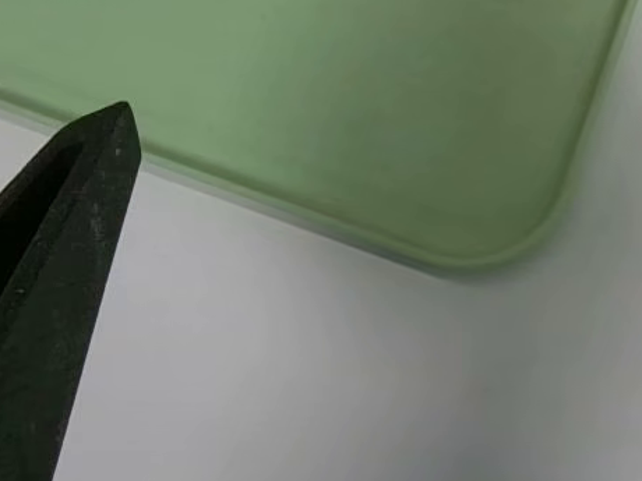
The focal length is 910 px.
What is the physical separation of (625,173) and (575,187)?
0.053 ft

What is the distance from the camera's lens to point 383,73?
0.308 meters

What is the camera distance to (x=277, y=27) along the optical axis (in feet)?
1.063

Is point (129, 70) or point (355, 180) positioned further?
point (129, 70)

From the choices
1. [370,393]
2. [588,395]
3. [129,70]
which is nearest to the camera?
[588,395]

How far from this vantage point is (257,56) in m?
0.325

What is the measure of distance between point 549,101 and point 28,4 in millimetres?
208

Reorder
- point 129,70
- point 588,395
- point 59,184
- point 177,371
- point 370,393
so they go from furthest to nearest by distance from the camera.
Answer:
point 129,70, point 177,371, point 370,393, point 588,395, point 59,184

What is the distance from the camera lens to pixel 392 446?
0.288m

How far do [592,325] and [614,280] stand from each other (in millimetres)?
15

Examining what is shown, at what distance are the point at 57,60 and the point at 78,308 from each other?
27.2cm

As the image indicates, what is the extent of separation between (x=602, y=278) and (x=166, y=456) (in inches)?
6.06

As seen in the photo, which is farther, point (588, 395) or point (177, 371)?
point (177, 371)

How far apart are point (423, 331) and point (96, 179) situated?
0.196 metres

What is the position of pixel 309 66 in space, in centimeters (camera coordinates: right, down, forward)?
(-0.4, -6.2, 31.7)

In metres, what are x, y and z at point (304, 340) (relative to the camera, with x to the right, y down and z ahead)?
(-0.004, 0.033, 0.303)

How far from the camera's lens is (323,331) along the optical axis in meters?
0.301

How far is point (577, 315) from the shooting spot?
0.276 meters

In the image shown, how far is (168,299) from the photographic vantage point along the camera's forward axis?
32.1 centimetres

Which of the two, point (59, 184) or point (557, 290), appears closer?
point (59, 184)

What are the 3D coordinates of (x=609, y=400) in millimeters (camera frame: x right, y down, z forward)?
(87, 48, 269)

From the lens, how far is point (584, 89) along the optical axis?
0.285 m

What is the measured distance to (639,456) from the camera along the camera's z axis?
26.3 centimetres
